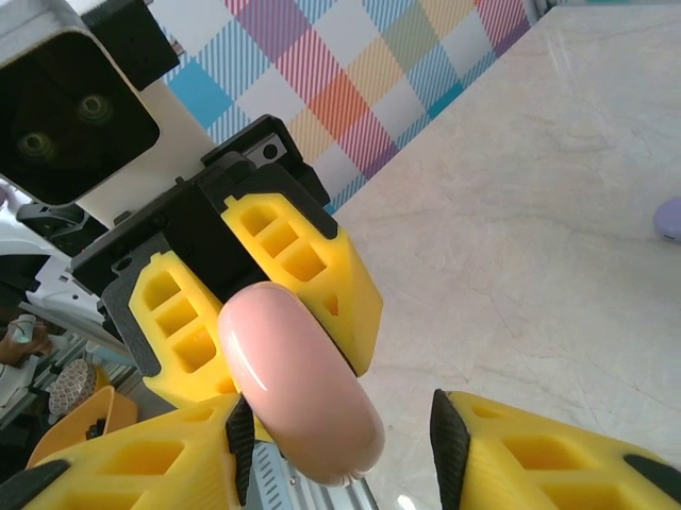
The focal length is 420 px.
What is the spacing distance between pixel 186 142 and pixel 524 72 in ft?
2.268

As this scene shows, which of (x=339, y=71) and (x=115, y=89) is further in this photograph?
(x=339, y=71)

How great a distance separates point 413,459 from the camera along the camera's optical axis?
1.386 feet

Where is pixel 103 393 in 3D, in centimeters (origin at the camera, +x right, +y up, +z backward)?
(-43.2, -25.6, -77.2)

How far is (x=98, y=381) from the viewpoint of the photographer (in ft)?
2.854

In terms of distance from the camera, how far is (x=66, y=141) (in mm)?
114

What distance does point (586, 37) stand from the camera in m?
0.635

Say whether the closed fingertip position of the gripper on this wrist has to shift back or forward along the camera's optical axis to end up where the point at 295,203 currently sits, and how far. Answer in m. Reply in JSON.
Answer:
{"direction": "forward", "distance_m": 0.035}

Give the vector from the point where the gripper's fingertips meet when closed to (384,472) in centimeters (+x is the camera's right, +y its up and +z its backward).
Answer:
(5.0, -19.0, -34.0)

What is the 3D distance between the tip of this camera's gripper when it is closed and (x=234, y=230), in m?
0.064

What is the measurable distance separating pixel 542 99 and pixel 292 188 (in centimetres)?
61.9

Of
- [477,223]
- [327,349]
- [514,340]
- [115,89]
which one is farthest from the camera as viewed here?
[477,223]

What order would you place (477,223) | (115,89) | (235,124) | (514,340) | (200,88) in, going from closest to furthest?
(115,89) → (514,340) → (477,223) → (200,88) → (235,124)

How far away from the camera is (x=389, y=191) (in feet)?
2.330

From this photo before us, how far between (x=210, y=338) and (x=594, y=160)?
0.535m

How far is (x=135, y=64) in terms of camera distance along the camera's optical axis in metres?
0.122

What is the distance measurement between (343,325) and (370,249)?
0.549 m

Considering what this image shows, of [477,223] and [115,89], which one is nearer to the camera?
[115,89]

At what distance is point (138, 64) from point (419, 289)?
468 mm

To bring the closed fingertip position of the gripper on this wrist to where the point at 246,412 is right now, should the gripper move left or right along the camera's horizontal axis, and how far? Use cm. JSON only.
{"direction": "left", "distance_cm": 2.0}

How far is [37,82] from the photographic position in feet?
0.329

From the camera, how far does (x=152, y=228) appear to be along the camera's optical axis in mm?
145

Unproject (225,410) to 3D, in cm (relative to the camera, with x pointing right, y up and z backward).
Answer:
(-2.1, -2.9, -7.9)

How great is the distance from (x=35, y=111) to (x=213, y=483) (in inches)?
3.92

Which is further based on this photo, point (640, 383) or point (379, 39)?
point (379, 39)

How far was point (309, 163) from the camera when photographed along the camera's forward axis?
2.546 feet

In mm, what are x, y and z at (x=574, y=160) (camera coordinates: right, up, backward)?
(297, 119, -517)
